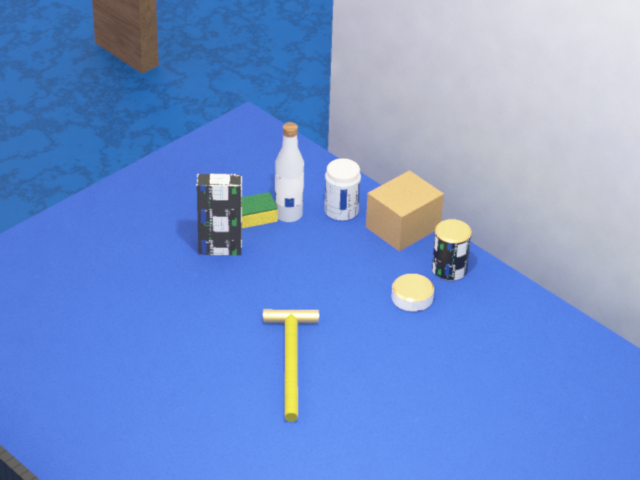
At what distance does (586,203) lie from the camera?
3.875 metres

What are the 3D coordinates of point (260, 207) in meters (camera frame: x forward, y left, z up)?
(3.772, 0.127, 0.069)

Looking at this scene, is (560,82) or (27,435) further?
(560,82)

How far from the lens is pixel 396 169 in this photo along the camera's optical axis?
14.165 ft

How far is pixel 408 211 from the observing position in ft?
12.093

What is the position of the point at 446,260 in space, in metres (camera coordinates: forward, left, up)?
(3.628, -0.259, -0.042)

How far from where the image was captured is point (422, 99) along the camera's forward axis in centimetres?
412.6

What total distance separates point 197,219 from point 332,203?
31.0cm

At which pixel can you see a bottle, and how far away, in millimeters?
[289,177], 3722 millimeters

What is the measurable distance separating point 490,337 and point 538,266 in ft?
1.944

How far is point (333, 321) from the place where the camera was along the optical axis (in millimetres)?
3560

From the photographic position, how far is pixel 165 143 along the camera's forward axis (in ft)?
17.648

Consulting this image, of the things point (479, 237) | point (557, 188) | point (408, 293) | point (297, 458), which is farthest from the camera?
point (479, 237)

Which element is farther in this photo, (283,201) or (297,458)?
(283,201)

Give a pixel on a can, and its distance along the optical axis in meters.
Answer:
[412,292], 3.581 meters

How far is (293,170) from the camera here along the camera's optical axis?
146.12 inches

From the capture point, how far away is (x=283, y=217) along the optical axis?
379.4 cm

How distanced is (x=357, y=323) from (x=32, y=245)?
0.715 m

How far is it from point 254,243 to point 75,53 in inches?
86.22
